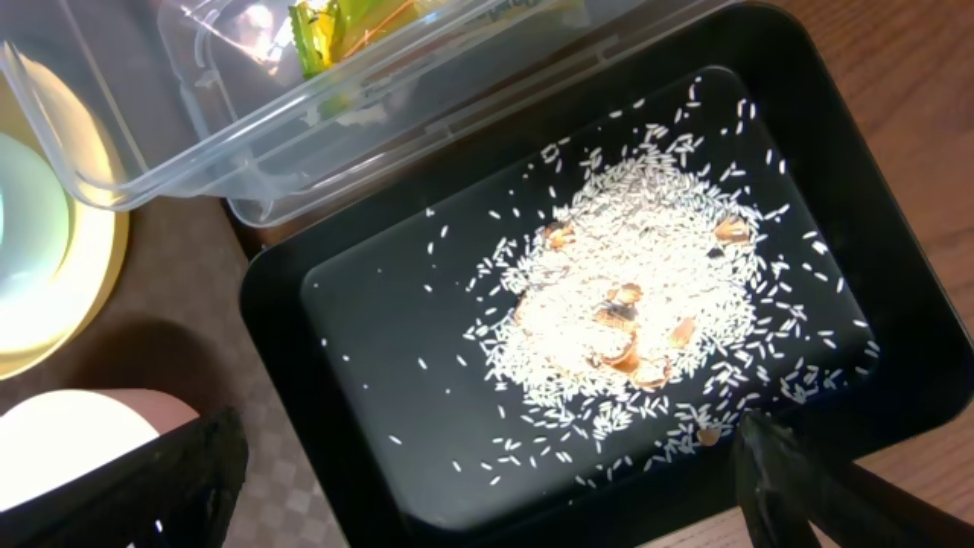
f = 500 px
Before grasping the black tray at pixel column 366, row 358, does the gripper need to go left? yes
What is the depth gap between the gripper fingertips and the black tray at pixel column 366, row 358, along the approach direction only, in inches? ~5.8 inches
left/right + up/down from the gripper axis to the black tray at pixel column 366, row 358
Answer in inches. 2.5 inches to the left, 3.1 inches down
